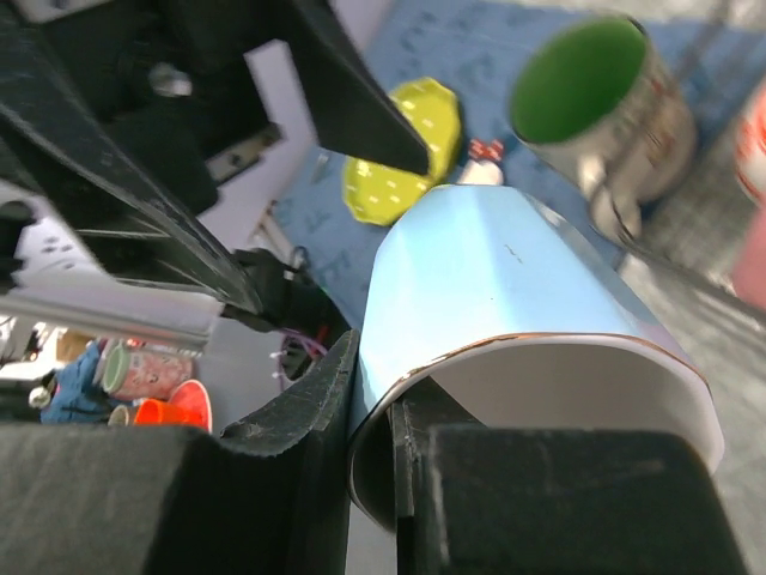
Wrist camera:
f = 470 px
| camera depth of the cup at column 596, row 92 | 15 inches |
